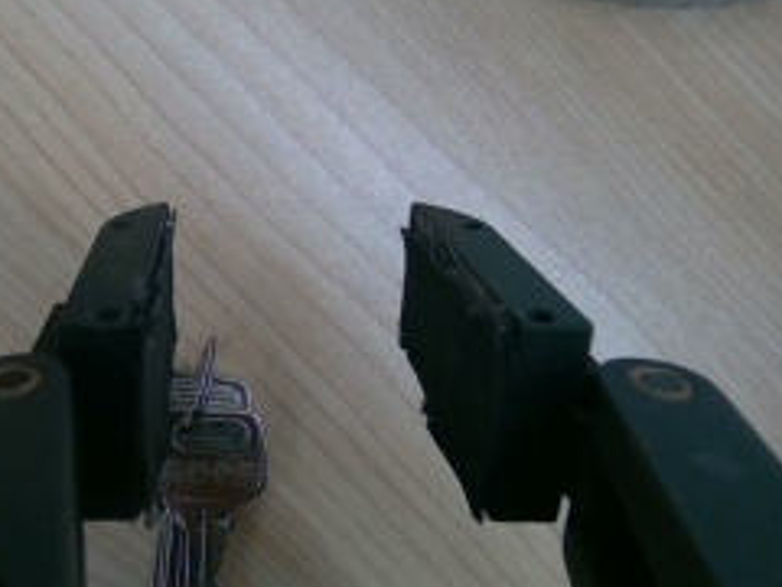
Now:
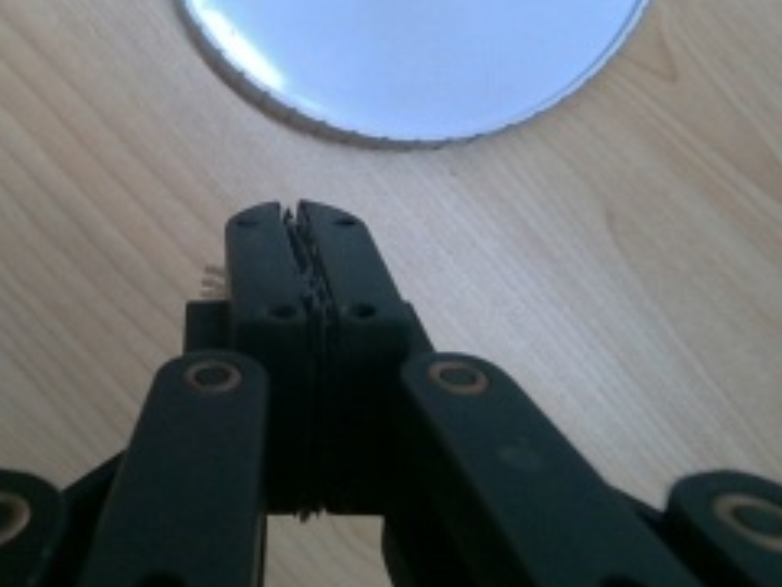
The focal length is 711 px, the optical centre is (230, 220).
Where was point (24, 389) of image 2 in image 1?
hidden
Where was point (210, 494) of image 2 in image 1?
on the gripper
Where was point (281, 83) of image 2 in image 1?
out of view
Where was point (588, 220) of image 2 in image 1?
out of view
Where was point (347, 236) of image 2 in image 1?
on the gripper
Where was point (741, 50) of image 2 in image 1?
out of view
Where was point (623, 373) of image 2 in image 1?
out of view
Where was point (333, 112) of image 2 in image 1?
out of view
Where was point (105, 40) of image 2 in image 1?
out of view
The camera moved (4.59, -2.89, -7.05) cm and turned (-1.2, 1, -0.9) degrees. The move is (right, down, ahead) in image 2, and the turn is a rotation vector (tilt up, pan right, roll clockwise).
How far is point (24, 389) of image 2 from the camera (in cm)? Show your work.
Match in image 1: hidden, so can't triangulate
Estimated depth ≈ 23.2 cm
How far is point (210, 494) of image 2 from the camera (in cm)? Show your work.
Match in image 1: it moves with the camera, so can't triangulate
Estimated depth ≈ 5.6 cm
